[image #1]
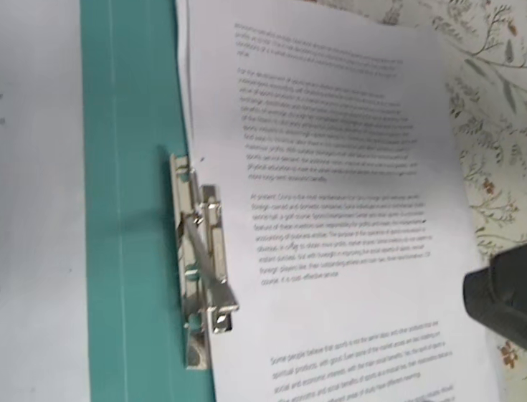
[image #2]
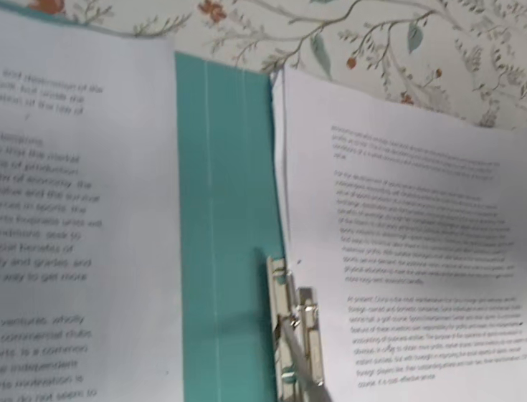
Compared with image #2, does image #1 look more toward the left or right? right
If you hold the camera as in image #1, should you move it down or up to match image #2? up
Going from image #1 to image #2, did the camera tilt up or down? up
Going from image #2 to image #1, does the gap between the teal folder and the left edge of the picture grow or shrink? shrink
